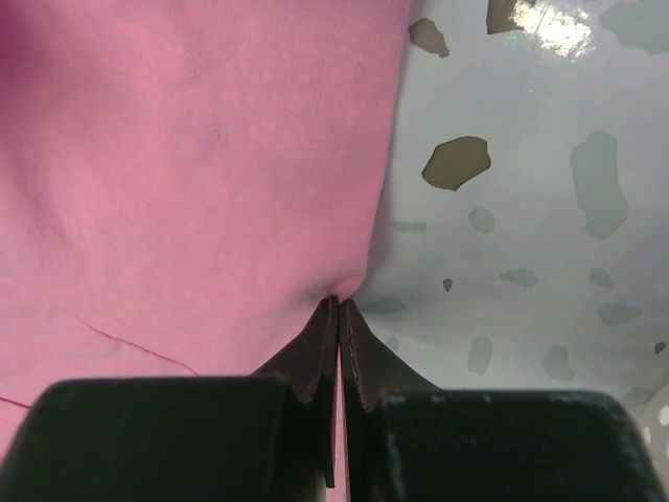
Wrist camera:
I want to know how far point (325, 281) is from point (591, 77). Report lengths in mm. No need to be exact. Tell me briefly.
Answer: Straight-line distance, point (325, 281) to point (591, 77): 95 mm.
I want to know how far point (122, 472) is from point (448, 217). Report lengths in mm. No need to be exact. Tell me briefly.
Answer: Straight-line distance, point (122, 472) to point (448, 217): 110 mm.
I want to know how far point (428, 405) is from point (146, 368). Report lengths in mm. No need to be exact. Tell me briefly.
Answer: Straight-line distance, point (428, 405) to point (146, 368): 186 mm.
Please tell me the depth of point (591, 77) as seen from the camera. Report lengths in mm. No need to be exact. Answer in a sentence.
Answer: Point (591, 77) appears at a camera distance of 97 mm.
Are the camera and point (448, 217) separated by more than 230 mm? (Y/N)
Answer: N
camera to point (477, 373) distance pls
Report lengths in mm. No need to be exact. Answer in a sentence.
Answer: Point (477, 373) appears at a camera distance of 157 mm.
